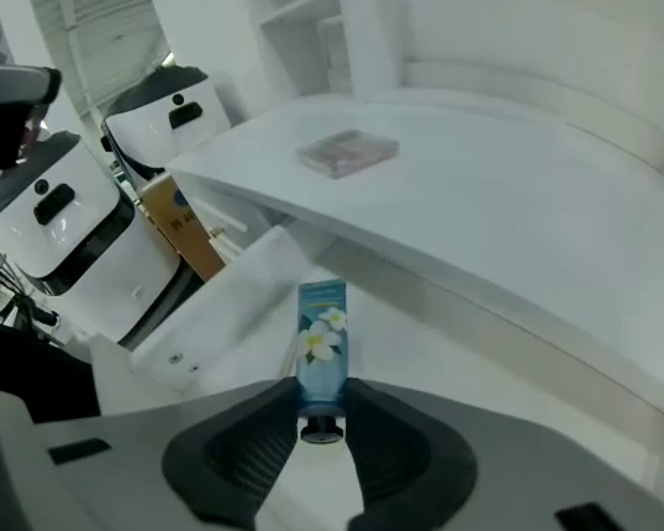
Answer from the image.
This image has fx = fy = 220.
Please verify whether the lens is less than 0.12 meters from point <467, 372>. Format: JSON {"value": false}
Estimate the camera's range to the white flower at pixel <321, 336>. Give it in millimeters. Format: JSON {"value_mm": 113}
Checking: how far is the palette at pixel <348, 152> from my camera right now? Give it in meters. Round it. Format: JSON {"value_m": 0.20}
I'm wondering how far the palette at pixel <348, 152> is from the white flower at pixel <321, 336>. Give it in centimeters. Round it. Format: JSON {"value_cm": 18}
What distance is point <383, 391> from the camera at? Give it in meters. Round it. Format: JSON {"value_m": 0.09}
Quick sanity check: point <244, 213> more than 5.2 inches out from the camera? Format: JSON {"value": true}
